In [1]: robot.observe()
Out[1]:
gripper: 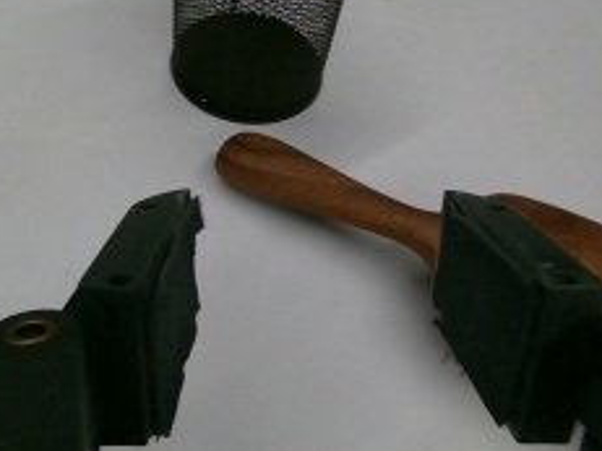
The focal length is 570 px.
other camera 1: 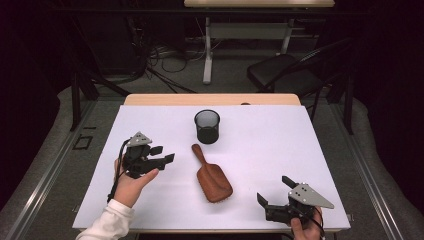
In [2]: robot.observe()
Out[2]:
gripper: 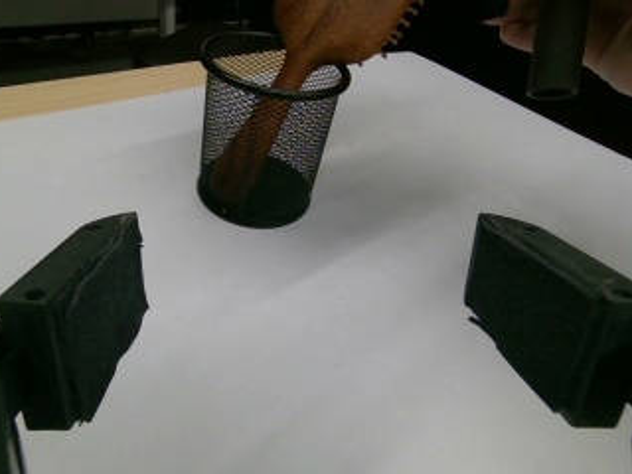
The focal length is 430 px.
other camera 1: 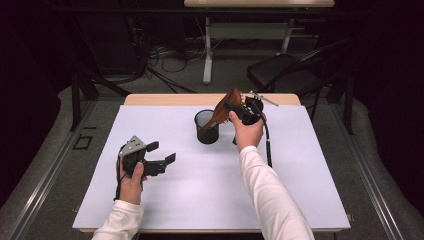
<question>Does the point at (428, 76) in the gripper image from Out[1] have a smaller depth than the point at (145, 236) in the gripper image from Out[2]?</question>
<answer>No</answer>
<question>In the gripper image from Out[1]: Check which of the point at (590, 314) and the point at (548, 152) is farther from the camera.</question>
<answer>The point at (548, 152)</answer>
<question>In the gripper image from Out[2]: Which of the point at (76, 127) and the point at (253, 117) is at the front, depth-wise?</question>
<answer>The point at (253, 117)</answer>
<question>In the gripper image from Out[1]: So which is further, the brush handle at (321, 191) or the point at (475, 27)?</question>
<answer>The point at (475, 27)</answer>
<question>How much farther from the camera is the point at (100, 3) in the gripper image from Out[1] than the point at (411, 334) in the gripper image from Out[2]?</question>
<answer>7.4cm</answer>
